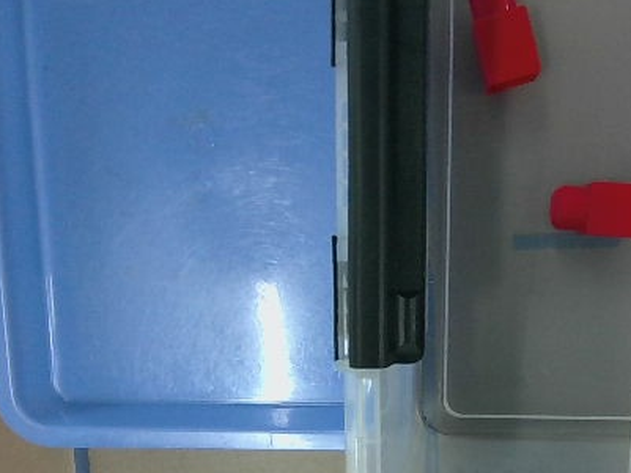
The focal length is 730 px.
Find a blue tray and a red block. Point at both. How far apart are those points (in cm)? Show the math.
Blue tray: at (151, 107), depth ≈ 45.7 cm
Red block: at (504, 32), depth ≈ 41.2 cm
Gap in the image plane ≈ 21.8 cm
Depth gap = 45.7 − 41.2 = 4.5 cm
Total distance = √(gap in the image plane² + depth gap²) = √(21.8² + 4.5²) = 22.3 cm
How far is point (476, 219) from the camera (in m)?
0.465
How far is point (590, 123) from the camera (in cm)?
45.4
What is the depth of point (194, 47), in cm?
45.0
